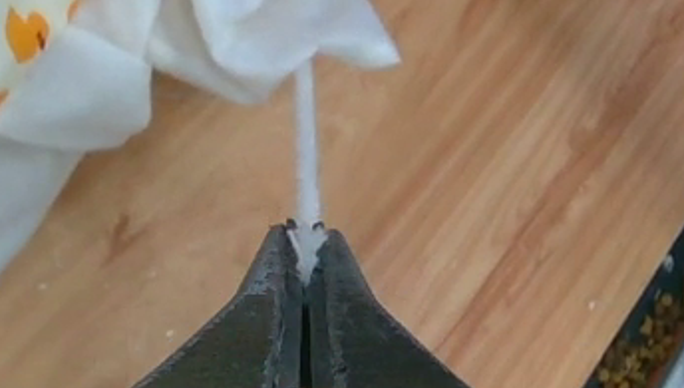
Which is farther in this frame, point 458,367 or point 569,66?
point 569,66

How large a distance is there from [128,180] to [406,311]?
0.138 meters

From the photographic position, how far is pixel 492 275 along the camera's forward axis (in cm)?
41.9

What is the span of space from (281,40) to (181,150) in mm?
138

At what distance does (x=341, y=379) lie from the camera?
85mm

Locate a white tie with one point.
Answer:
(307, 126)

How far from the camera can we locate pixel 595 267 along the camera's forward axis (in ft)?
1.448

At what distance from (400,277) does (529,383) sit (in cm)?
7.9

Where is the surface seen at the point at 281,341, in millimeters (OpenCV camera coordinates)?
(-7, 16, 95)

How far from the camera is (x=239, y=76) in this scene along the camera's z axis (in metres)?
0.253

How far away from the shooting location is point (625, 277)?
446 mm

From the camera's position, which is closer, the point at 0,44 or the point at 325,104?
the point at 0,44

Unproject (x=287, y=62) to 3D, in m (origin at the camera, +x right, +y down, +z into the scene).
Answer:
(-0.016, -0.039, 0.254)

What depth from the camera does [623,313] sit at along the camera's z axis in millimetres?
440

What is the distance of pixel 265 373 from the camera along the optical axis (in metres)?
0.086

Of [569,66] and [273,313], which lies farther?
[569,66]

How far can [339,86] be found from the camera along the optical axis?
1.370 ft

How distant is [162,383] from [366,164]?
33.1 cm
